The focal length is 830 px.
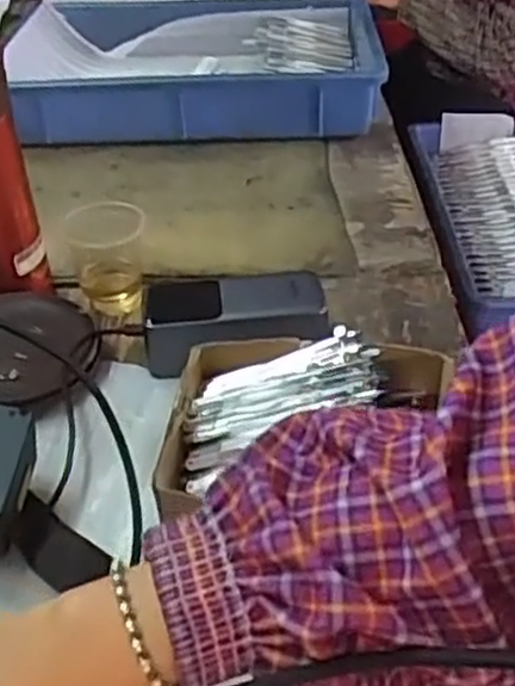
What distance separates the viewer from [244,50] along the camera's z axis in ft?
3.35

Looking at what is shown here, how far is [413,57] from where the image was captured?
140.9 centimetres

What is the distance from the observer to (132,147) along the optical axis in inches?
34.15

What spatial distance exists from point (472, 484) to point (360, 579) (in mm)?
51

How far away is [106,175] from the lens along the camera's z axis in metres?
0.82

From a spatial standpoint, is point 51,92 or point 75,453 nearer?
point 75,453

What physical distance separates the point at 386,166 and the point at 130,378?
0.38 metres

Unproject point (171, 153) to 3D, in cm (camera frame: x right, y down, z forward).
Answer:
(-9.0, -19.8, 85.5)

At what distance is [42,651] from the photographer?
304 millimetres

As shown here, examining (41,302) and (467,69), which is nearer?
(41,302)

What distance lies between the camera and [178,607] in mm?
290

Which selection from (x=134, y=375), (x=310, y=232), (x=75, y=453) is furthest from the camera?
(x=310, y=232)

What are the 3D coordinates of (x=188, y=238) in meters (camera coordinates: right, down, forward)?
(-0.062, -0.095, 0.740)

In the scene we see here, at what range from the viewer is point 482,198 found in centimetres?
100.6

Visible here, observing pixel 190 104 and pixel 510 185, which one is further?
pixel 510 185

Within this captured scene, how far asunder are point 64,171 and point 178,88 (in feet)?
0.47

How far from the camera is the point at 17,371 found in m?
0.59

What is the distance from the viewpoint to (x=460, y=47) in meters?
1.20

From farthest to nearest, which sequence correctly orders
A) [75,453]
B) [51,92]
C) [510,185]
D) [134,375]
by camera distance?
[510,185] > [51,92] > [134,375] > [75,453]

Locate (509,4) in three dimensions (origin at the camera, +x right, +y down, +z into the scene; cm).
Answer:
(35.5, -47.7, 114.1)

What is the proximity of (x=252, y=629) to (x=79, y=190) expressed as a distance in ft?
1.97

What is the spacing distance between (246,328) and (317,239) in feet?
0.55

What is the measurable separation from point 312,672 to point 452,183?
0.85 metres
